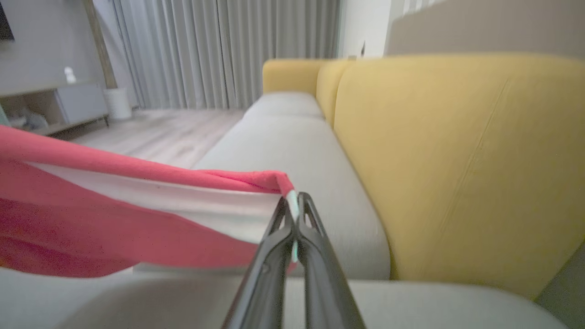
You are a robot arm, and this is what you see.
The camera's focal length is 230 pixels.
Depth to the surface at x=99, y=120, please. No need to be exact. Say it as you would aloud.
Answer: nine feet
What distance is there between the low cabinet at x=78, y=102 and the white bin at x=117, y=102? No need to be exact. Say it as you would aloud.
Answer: two feet
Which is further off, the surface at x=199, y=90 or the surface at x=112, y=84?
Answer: the surface at x=199, y=90
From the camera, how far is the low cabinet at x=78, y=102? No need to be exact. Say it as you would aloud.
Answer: seven feet
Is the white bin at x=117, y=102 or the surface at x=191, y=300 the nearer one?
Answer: the surface at x=191, y=300
